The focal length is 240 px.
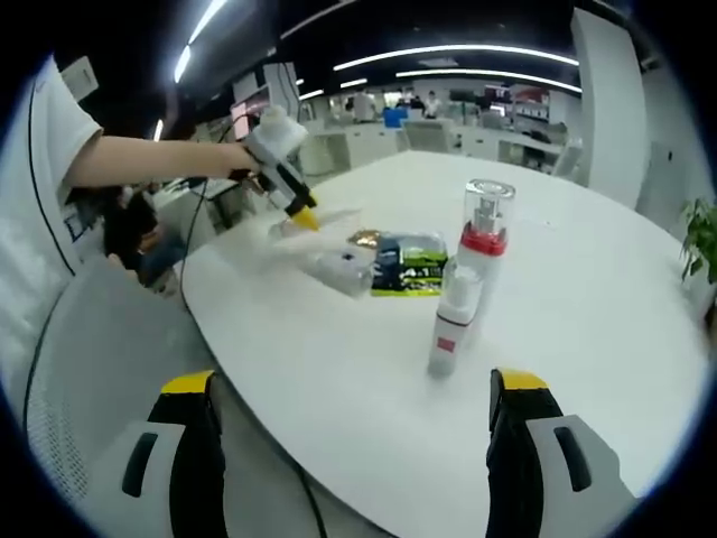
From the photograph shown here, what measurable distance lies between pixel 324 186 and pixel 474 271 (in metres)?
0.700

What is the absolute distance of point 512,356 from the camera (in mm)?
205

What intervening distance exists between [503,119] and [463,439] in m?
4.481

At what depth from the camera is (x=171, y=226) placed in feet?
4.252

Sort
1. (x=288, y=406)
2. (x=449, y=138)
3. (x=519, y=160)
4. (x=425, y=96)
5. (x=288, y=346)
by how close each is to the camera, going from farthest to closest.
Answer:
(x=425, y=96), (x=519, y=160), (x=449, y=138), (x=288, y=346), (x=288, y=406)

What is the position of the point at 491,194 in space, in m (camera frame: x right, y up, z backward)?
(0.100, 0.055, -0.147)

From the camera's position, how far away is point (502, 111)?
10.747ft

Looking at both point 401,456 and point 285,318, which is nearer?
point 401,456

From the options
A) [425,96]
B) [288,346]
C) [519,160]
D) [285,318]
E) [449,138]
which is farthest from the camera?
[425,96]

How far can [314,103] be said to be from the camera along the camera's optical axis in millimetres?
4350

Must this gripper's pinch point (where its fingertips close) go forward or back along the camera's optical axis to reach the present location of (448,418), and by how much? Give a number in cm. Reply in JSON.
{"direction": "forward", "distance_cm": 4.5}

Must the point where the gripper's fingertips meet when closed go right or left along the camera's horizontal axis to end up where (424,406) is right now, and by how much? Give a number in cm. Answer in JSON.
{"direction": "right", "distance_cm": 5.3}

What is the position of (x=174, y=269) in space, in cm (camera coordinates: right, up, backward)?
(-46.3, 0.1, -48.2)

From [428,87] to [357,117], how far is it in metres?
1.781

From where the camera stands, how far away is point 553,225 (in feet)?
1.296

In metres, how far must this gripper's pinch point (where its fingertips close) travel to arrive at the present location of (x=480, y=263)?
0.114

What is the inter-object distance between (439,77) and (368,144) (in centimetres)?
320.2

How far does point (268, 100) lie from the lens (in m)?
0.524

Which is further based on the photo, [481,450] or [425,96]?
[425,96]

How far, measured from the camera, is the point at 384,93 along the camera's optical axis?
4.191 m

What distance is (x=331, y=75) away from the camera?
3.986 meters

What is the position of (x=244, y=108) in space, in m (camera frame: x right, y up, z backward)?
(-0.382, 0.564, -0.621)

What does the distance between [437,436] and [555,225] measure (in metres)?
0.516

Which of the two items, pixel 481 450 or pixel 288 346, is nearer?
pixel 481 450

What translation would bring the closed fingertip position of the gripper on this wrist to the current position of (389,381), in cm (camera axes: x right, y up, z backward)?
(2.3, -5.6, -8.9)

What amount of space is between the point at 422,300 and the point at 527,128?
5.218 meters

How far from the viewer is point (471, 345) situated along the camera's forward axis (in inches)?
9.06
